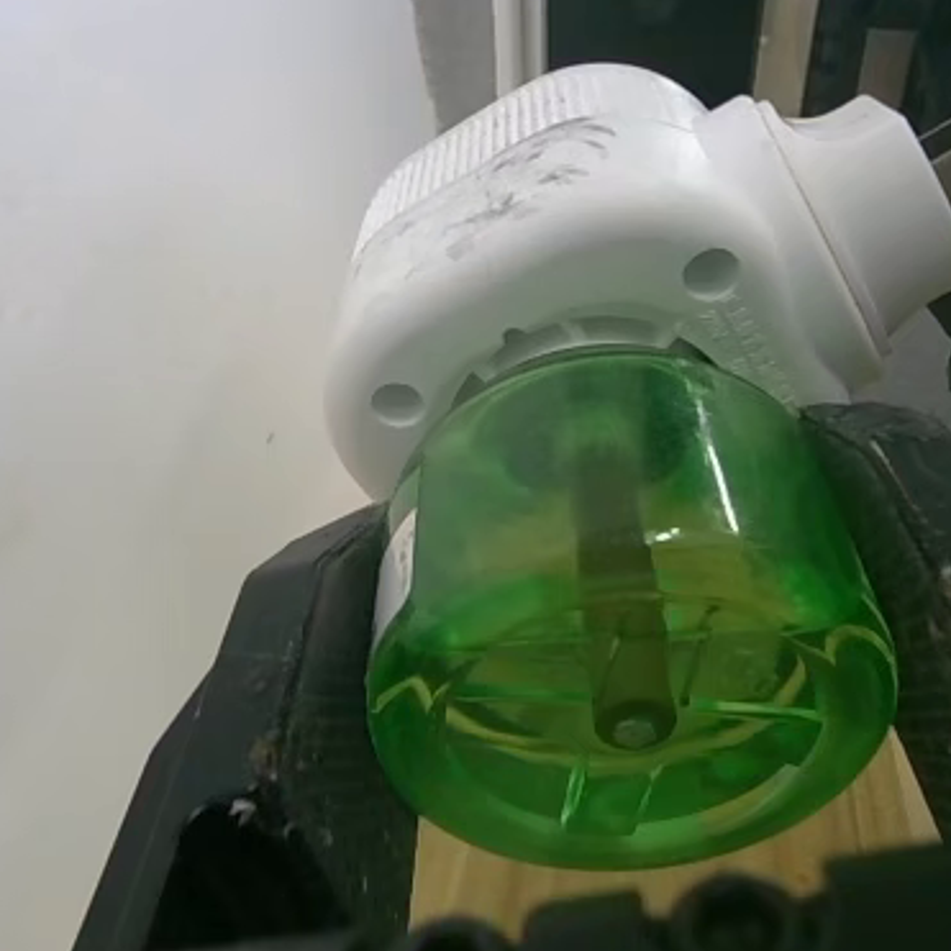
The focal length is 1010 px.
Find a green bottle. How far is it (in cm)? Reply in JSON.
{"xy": [634, 657], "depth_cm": 7.8}
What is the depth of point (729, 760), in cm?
8.6
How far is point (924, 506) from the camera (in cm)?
7.7
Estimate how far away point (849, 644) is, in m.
0.076
